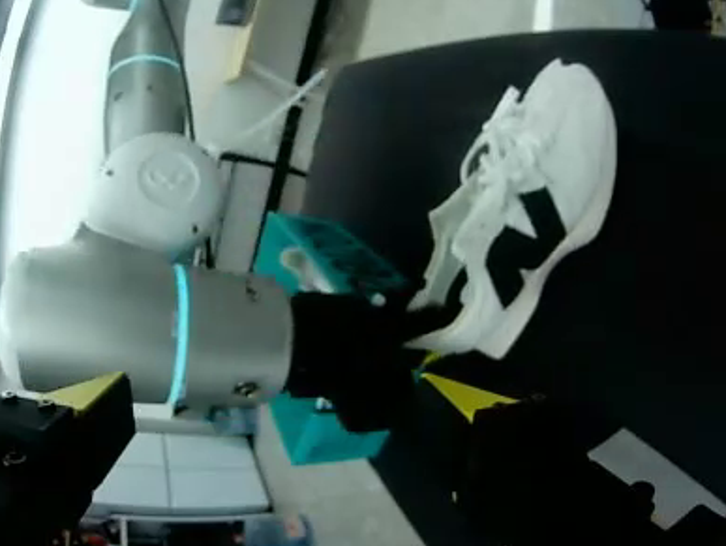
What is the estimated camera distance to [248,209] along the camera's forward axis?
3.247 metres

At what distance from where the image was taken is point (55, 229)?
2.524 meters

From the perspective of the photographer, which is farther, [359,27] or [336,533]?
[359,27]

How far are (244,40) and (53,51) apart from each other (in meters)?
1.561

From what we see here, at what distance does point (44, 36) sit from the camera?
1.856m

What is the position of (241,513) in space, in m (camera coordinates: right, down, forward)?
(-0.838, 1.923, 2.605)

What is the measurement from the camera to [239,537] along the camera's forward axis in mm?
2024

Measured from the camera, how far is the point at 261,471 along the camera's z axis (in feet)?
9.804

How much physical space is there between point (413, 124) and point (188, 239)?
51.7 cm

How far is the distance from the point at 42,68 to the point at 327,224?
2.944 m

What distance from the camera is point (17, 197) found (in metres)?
2.264

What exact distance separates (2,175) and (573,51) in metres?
3.609

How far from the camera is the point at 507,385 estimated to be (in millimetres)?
447

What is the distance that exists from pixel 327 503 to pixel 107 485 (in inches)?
64.74

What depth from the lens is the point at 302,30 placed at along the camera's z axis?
9.620 feet

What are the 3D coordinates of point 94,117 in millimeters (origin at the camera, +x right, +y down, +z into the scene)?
(-2007, -1179, 2337)

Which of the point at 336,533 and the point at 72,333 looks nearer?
the point at 72,333

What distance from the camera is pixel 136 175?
0.217 meters

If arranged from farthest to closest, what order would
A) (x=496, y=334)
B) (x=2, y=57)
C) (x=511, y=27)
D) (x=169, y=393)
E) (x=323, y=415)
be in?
1. (x=2, y=57)
2. (x=511, y=27)
3. (x=323, y=415)
4. (x=496, y=334)
5. (x=169, y=393)

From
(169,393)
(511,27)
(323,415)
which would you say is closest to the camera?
(169,393)

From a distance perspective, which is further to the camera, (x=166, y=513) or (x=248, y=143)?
(x=248, y=143)

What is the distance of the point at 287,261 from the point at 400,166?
0.928ft

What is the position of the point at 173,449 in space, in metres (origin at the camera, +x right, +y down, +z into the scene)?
(-1.502, 1.542, 2.834)
